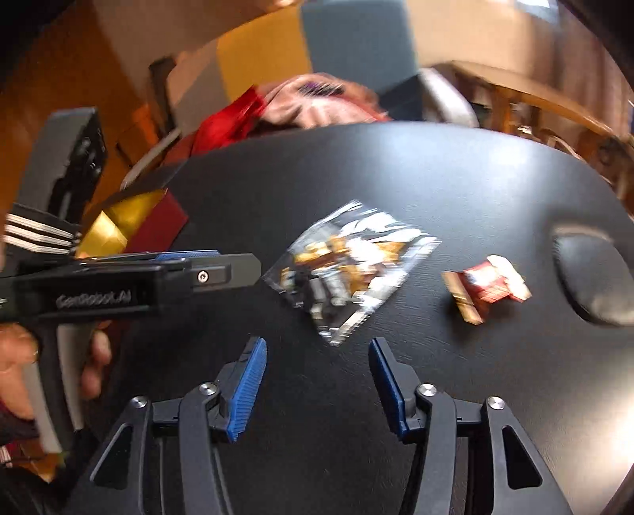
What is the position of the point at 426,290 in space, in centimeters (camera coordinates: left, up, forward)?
(-7.9, -0.9, 16.1)

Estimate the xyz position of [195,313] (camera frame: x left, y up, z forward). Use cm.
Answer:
(11.0, -3.2, 20.4)

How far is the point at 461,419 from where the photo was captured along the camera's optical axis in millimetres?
65

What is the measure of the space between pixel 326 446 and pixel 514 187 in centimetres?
30.0

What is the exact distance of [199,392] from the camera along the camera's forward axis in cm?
7.3

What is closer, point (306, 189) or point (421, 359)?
point (421, 359)

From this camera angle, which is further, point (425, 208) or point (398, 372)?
point (425, 208)

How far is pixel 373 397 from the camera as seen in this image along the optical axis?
13.2cm

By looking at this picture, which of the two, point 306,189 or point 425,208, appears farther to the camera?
point 306,189

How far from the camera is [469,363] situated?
0.125 metres

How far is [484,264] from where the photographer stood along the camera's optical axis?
5.51 inches

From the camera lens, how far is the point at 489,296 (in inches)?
5.04

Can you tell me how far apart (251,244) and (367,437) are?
0.194 m

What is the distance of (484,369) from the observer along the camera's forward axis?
0.120m

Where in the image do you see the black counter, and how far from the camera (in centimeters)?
(396,170), 24.2 centimeters

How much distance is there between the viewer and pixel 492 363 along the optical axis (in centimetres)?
12.0

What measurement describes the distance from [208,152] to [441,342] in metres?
0.543

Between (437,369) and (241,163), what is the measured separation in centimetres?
38.1
